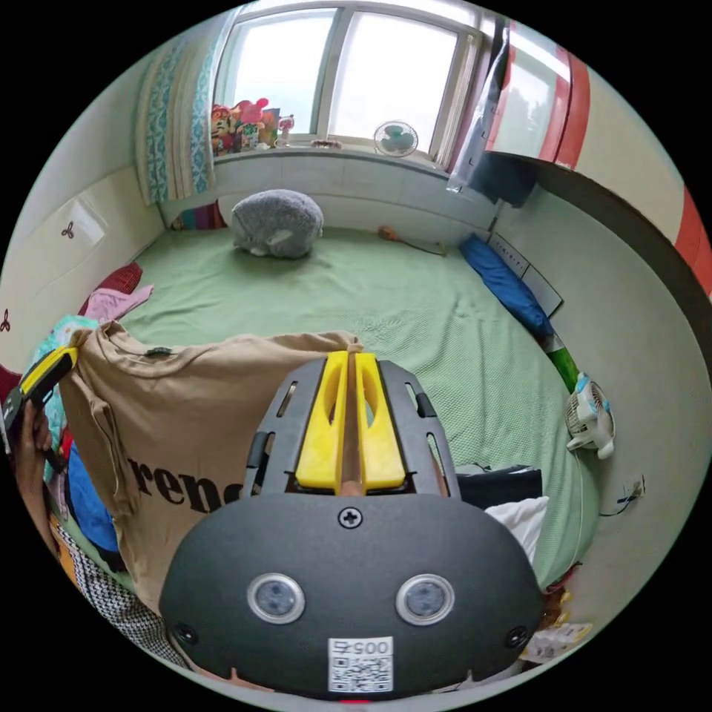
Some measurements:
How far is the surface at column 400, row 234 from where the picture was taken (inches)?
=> Its depth is about 42 inches.
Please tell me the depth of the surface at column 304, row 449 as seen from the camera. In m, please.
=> Estimated at 0.07 metres.
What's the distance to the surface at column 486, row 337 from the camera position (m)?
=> About 0.64 metres.
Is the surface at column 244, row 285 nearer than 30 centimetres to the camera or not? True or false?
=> false
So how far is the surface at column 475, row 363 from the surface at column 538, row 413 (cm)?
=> Looks like 26 centimetres.
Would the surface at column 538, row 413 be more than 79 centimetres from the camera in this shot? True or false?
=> false
